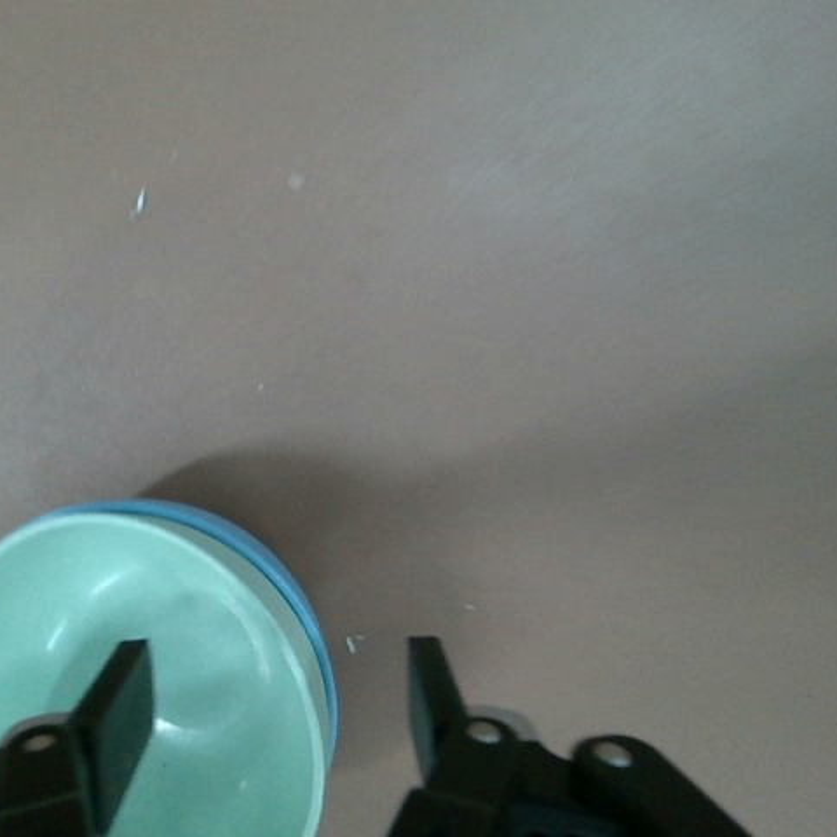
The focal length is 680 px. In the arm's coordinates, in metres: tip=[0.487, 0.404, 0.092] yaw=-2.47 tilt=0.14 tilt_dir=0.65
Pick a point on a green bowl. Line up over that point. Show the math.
Green bowl: at (72, 585)
Going straight down, the gripper lands at: (290, 639)
Offset right in the picture ~ -0.081 m
Offset up in the picture ~ -0.002 m
Picture right, in the arm's axes = (cos(yaw), sin(yaw)) = (cos(-2.47), sin(-2.47)) = (-0.783, -0.622)
Picture up, in the arm's axes = (-sin(yaw), cos(yaw)) = (0.622, -0.783)
Move = offset right * picture right + offset up * picture up = -0.081 * (-0.783, -0.622) + (-0.002) * (0.622, -0.783) = (0.062, 0.052) m
Goal = tip + move = (0.487, 0.404) + (0.062, 0.052) = (0.549, 0.456) m
Distance to move = sqrt(0.062**2 + 0.052**2) = 0.081 m
Lined up before the move (within 0.02 m)? 0.081 >= 0.02, so no
